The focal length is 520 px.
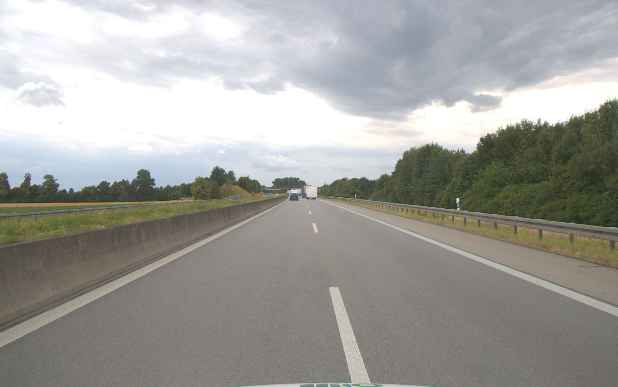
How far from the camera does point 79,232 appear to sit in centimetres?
902

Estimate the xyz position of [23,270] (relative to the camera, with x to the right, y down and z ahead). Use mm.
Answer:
(-3780, 987, 6747)

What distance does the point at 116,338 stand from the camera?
5.44 metres

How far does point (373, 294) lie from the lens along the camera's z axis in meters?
7.80

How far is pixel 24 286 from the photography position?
6675 millimetres

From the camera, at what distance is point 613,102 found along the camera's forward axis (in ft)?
227

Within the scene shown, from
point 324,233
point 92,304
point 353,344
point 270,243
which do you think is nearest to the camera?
point 353,344

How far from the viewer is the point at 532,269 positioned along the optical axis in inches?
422

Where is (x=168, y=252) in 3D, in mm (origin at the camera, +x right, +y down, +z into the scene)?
(-3697, 1495, 13200)

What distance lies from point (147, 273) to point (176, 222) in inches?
202

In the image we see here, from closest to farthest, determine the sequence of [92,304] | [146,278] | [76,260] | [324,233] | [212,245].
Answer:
1. [92,304]
2. [76,260]
3. [146,278]
4. [212,245]
5. [324,233]

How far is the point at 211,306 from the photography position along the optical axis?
6931mm

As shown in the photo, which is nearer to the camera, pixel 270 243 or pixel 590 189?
pixel 270 243

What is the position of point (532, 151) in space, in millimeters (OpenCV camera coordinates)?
(30987, -5238, 73703)

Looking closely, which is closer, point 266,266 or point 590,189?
point 266,266

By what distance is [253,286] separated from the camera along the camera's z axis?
8.50 m

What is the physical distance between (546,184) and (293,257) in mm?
57032

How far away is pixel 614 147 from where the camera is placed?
141ft

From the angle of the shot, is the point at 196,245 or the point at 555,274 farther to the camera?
the point at 196,245

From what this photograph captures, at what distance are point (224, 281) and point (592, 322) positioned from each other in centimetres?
559

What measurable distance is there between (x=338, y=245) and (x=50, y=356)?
35.6ft

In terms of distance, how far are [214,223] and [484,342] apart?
1630cm

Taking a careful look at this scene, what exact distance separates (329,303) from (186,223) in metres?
9.88
